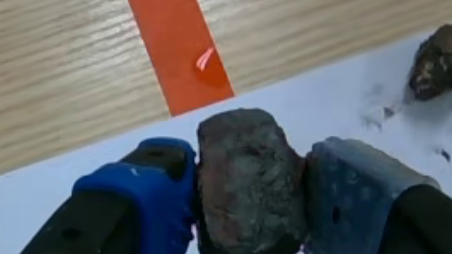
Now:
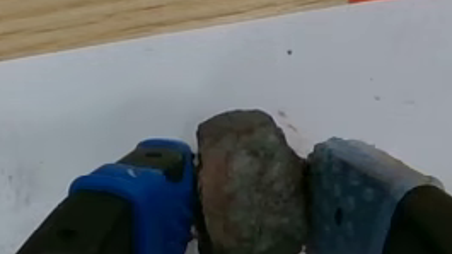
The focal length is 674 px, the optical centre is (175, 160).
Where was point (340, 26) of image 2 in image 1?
[169, 131]
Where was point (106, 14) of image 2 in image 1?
[26, 148]
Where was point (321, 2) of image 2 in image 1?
[155, 119]
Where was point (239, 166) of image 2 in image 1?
moved
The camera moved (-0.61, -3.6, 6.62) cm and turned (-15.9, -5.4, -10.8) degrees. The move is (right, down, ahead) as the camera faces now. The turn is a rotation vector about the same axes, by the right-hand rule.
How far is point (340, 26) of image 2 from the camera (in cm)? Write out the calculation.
Same point in image 1: (169, 131)
Lens distortion: small
Corrected for the turn = (169, 131) rotated by (15.9, 5.4, 10.8) degrees = (258, -58)
Shift in y = -58 − 26 = -84 px
Pixels from centre = -58 − 160 = -218 px
Depth = (focal length × move down − pixels from centre × move ahead) / shift = (674 × (-3.6) − (-218) × 6.62) / (-84) = (-2426.4 − (-1443.16)) / (-84) = -983.24 / (-84) = 11.7 cm
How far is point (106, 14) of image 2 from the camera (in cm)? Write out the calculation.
Same point in image 1: (26, 148)
Lens distortion: small
Corrected for the turn = (26, 148) rotated by (15.9, 5.4, 10.8) degrees = (109, -66)
Shift in y = -66 − 14 = -80 px
Pixels from centre = -66 − 160 = -226 px
Depth = (focal length × move down − pixels from centre × move ahead) / shift = (674 × (-3.6) − (-226) × 6.62) / (-80) = (-2426.4 − (-1496.12)) / (-80) = -930.28 / (-80) = 11.6 cm
